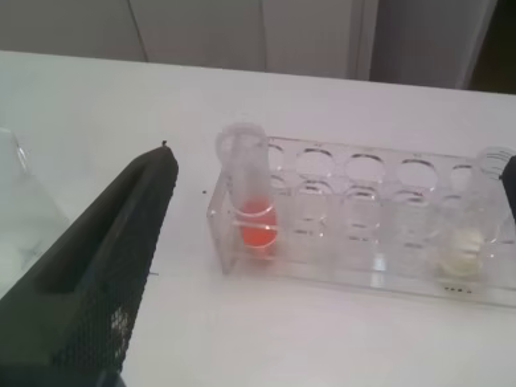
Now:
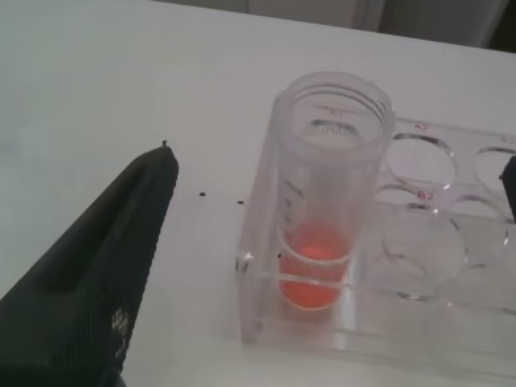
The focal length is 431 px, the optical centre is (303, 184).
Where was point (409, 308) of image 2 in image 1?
[323, 248]
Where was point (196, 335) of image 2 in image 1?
[197, 266]
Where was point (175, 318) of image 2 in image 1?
[185, 257]
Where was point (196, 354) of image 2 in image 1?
[197, 275]
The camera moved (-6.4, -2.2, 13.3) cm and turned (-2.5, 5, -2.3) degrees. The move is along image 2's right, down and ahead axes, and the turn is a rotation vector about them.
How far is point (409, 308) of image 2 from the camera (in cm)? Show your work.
In image 1: (323, 248)
Lens distortion: small
Without the rotation = (323, 248) rotated by (2.5, -5, 2.3) degrees = (283, 229)
Disparity in x = 283 - 409 = -126 px
Pixels from centre = 283 - 303 = -20 px
Depth = (focal length * move right - pixels from centre * move ahead) / disparity = (431 * (-6.4) - (-20) * 13.3) / (-126) = (-2758.4 - (-266)) / (-126) = -2492.4 / (-126) = 19.8 cm
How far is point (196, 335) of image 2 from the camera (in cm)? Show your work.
In image 1: (197, 266)
Lens distortion: small
Without the rotation = (197, 266) rotated by (2.5, -5, 2.3) degrees = (154, 243)
Disparity in y = 243 - 335 = -92 px
Pixels from centre = 243 - 184 = 59 px
Depth = (focal length * move down - pixels from centre * move ahead) / disparity = (431 * (-2.2) - 59 * 13.3) / (-92) = (-948.2 - 784.7) / (-92) = -1732.9 / (-92) = 18.8 cm
